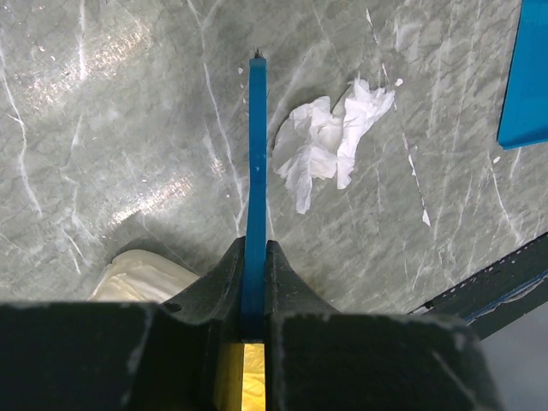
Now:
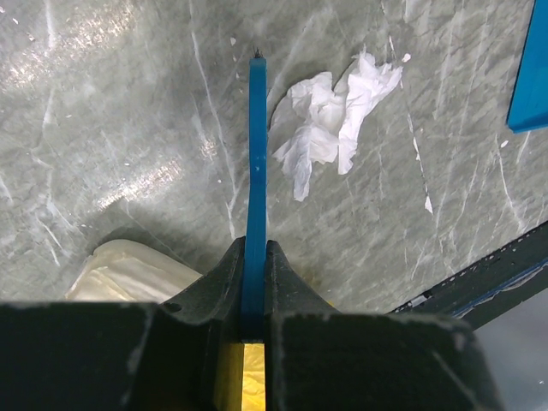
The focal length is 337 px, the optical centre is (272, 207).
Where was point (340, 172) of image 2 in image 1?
[339, 187]
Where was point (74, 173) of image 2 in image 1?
[97, 189]
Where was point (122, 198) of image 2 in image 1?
[139, 211]
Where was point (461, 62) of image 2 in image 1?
[450, 85]
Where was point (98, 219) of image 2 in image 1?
[117, 231]
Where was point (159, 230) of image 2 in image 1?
[172, 241]
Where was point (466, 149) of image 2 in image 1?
[459, 165]
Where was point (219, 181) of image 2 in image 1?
[227, 195]
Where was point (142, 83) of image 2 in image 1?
[159, 108]
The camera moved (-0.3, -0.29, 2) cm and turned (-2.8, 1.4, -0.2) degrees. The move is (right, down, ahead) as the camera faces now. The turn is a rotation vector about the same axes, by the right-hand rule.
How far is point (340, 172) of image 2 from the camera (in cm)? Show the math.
In image 1: (339, 187)
Lens distortion: small
Corrected for the turn = (339, 187) rotated by (2.8, -1.4, 0.2) degrees = (331, 171)
Shift in x = 331 − 340 = -9 px, too small to triangulate
Estimated depth ≈ 27.5 cm
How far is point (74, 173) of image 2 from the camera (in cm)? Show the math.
In image 1: (97, 189)
Lens distortion: small
Corrected for the turn = (97, 189) rotated by (2.8, -1.4, 0.2) degrees = (86, 171)
Shift in x = 86 − 74 = 12 px
Pixels from centre = 86 − 272 = -186 px
Depth = (focal length × move right − pixels from centre × move ahead) / shift = (337 × (-0.3) − (-186) × 2) / 12 = (-101.1 − (-372)) / 12 = 270.9 / 12 = 22.6 cm
